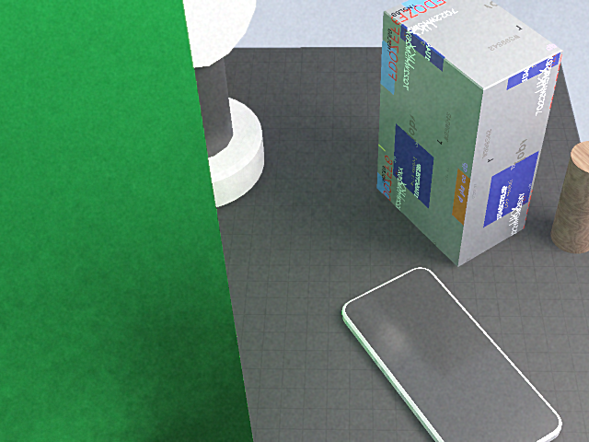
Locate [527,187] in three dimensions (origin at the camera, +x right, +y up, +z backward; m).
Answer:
(0.164, 0.024, -0.632)

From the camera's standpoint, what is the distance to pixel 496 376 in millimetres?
577

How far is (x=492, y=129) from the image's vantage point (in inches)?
21.96

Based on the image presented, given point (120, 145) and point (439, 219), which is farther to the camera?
point (439, 219)

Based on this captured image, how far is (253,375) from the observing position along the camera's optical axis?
59.6 cm

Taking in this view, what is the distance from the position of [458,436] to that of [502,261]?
152 mm

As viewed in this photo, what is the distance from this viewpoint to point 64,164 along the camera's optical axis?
1.056 feet

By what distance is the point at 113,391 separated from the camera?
42.4cm

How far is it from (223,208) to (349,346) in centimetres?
15.9

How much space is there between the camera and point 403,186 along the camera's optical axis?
664 millimetres

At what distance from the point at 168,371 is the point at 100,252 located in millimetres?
100

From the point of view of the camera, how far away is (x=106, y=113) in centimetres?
31.8

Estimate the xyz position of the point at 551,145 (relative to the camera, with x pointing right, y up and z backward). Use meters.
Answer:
(0.209, 0.062, -0.728)

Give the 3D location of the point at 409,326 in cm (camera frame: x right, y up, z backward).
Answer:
(7.8, -7.1, -60.6)

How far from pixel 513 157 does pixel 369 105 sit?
0.201 metres

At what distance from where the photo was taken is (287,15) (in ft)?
7.293

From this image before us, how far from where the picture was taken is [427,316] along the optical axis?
0.611 m

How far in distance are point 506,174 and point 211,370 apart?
258 mm

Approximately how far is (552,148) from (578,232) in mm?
113
